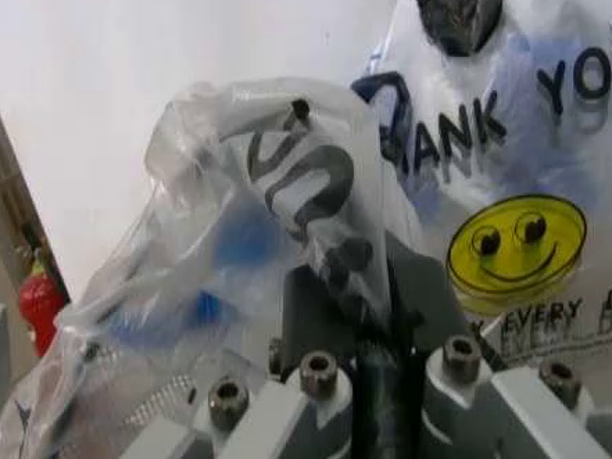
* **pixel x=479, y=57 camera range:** 14.7 in
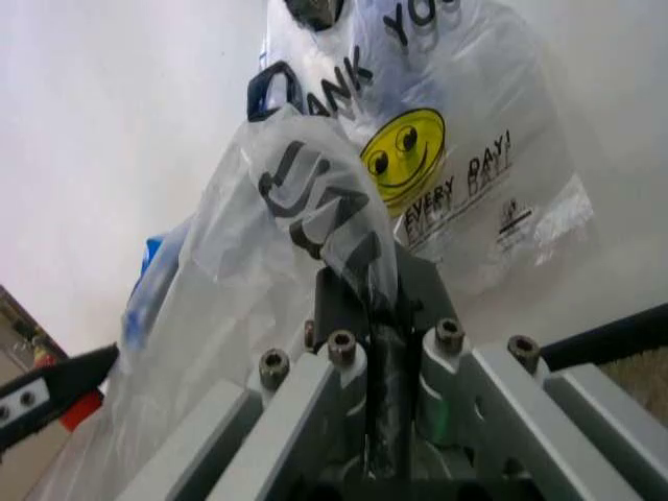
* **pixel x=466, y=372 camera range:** 3.2 in
